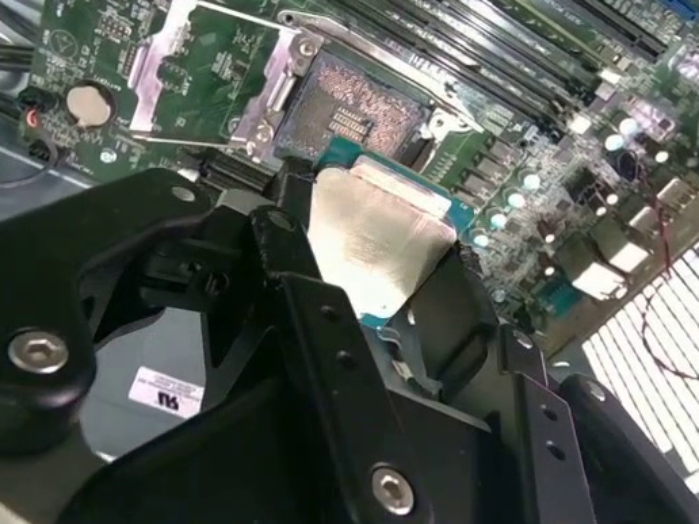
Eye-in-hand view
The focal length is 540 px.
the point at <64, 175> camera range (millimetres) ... 268
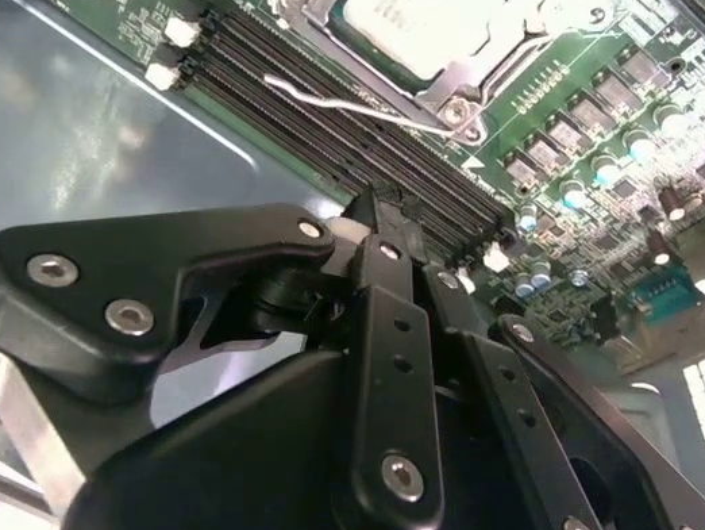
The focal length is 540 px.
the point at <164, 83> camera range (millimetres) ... 193
